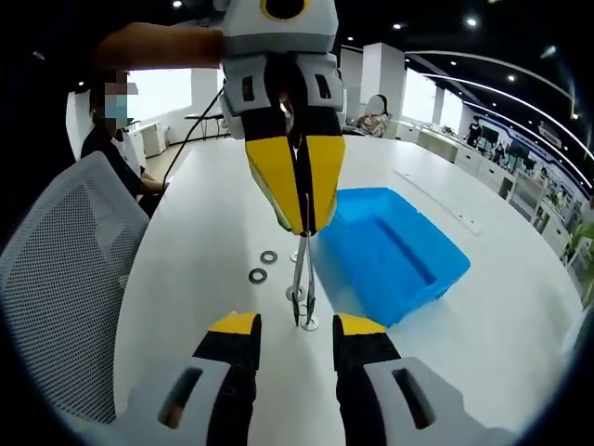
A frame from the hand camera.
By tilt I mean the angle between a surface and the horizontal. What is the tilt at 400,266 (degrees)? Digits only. 0
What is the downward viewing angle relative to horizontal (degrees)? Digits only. 37
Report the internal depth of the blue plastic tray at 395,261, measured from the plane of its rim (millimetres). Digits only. 50
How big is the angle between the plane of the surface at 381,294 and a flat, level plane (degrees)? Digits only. 88
